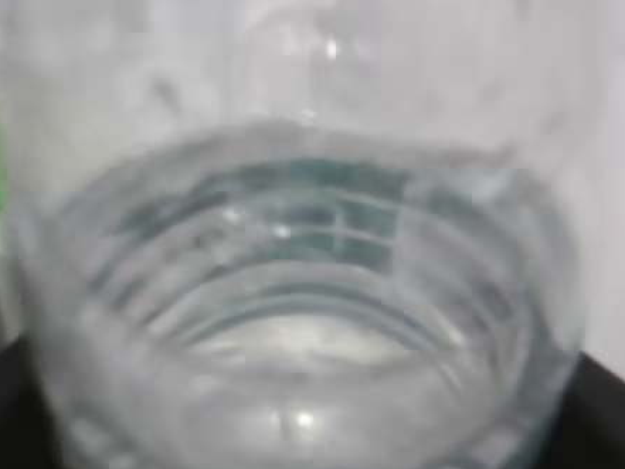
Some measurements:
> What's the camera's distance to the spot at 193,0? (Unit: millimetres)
Looks like 338 millimetres.
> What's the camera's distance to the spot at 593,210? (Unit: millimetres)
Roughly 214 millimetres.
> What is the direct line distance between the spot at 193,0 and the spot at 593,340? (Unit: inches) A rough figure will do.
About 10 inches.
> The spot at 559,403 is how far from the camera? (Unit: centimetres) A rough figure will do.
It's roughly 9 centimetres from the lens.
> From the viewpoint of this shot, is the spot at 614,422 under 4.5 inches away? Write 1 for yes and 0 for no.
1
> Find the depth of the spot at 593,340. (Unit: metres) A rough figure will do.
Approximately 0.18 metres.
